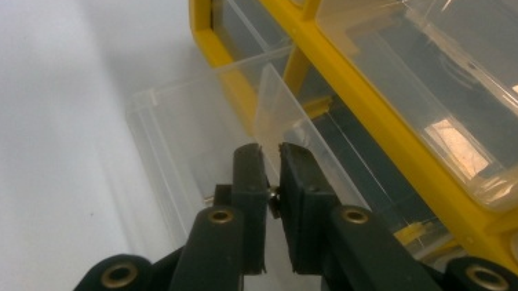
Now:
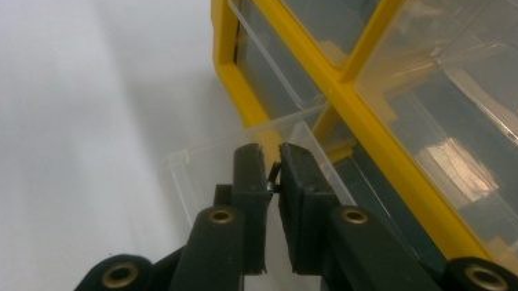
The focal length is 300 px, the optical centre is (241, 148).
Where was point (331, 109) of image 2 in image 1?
[298, 51]
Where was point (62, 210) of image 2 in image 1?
[42, 175]
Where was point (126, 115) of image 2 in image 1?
[104, 84]
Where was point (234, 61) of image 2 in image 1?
[211, 27]
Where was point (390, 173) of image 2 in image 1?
[352, 103]
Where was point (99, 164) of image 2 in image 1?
[79, 132]
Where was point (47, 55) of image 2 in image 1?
[23, 30]
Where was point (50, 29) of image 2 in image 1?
[25, 4]
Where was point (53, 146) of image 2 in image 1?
[31, 116]
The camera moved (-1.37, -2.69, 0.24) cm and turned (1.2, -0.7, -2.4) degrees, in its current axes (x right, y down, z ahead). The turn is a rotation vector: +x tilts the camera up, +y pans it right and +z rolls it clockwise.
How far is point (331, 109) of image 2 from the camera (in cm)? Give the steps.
Match in image 1: (298, 51)
Lens distortion: small
Corrected for the turn = (298, 51) rotated by (-1.2, 0.7, 2.4) degrees = (305, 60)
Shift in y = 60 − 109 = -49 px
Pixels from centre = 60 − 148 = -88 px
Depth = (focal length × move down − pixels from centre × move ahead) ÷ shift = (300 × (-2.69) − (-88) × 0.24) ÷ (-49) = (-807 − (-21.12)) ÷ (-49) = -785.88 ÷ (-49) = 16.0 cm
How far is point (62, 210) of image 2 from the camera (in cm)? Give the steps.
Match in image 1: (42, 175)
Lens distortion: small
Corrected for the turn = (42, 175) rotated by (-1.2, 0.7, 2.4) degrees = (46, 173)
Shift in y = 173 − 210 = -37 px
Pixels from centre = 173 − 148 = 25 px
Depth = (focal length × move down − pixels from centre × move ahead) ÷ shift = (300 × (-2.69) − 25 × 0.24) ÷ (-37) = (-807 − 6) ÷ (-37) = -813 ÷ (-37) = 22.0 cm
